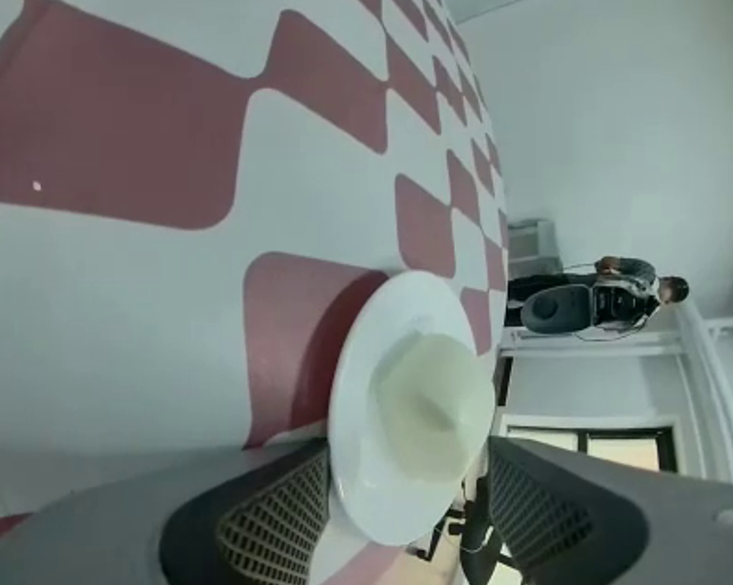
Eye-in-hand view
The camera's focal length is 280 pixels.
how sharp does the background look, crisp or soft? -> a bit soft
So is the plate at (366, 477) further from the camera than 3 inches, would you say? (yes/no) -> yes
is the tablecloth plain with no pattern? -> no, it's checkered
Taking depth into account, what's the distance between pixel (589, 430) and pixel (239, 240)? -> 129.9 inches
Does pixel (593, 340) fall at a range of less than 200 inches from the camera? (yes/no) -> yes
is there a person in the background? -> yes
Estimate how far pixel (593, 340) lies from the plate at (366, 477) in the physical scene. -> 131.2 inches
